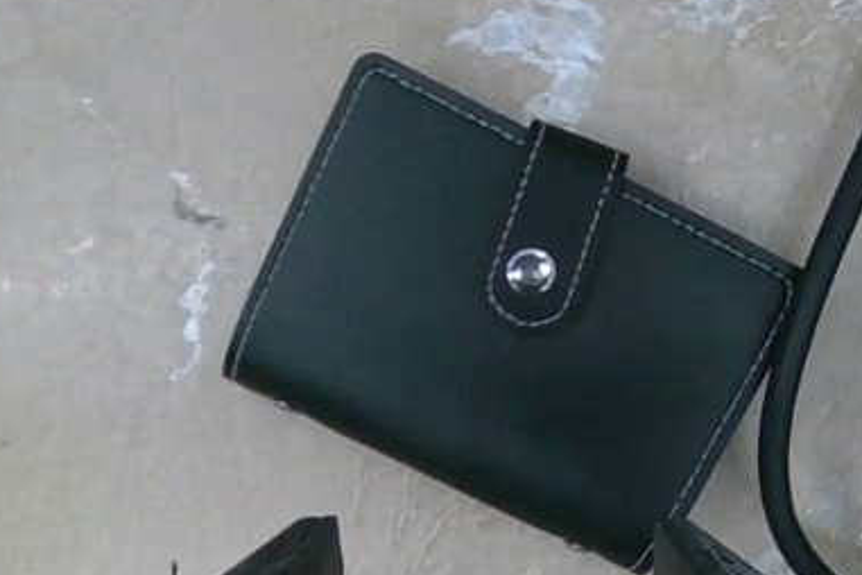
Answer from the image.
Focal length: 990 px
What's the minimum gripper opening that fits around the black card holder?
(a) 0.164 metres (b) 0.103 metres
(b) 0.103 metres
Checking: how far is the black card holder from my camera right now?
(a) 0.200 metres (b) 0.092 metres
(a) 0.200 metres
